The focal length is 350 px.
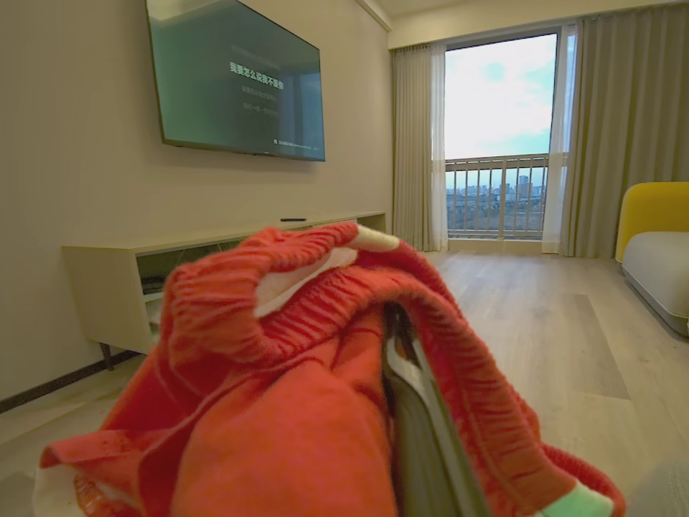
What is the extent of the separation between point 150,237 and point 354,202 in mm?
1840

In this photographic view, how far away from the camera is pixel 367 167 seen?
10.559 feet

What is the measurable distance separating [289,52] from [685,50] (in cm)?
290.8

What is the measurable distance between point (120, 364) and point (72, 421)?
0.373 metres

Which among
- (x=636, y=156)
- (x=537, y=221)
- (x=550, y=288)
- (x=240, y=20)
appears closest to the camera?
(x=240, y=20)

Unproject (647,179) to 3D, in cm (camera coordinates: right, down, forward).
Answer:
(247.0, -64.8, 265.0)

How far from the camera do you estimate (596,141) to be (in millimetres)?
2790

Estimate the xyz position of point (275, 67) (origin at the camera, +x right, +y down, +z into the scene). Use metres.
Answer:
(-0.375, -1.059, 2.005)

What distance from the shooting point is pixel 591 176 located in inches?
113.00

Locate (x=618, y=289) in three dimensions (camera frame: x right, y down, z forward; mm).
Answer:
(1682, 194, 2030)

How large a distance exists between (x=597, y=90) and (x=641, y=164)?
0.708m

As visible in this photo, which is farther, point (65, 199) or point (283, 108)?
point (283, 108)

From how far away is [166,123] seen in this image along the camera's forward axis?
148.4cm

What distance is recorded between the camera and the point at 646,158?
262.7cm

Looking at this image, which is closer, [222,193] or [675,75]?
[222,193]

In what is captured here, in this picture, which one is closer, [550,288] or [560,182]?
[550,288]

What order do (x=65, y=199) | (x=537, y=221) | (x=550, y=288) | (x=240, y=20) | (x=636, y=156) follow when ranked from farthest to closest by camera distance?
(x=537, y=221) → (x=636, y=156) → (x=550, y=288) → (x=240, y=20) → (x=65, y=199)

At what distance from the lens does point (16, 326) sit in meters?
1.193

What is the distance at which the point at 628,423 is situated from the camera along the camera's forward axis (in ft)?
2.959

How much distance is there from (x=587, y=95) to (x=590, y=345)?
7.988 feet

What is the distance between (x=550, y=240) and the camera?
3200 mm

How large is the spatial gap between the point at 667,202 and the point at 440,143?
6.498 feet

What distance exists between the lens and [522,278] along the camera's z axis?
2.444 meters
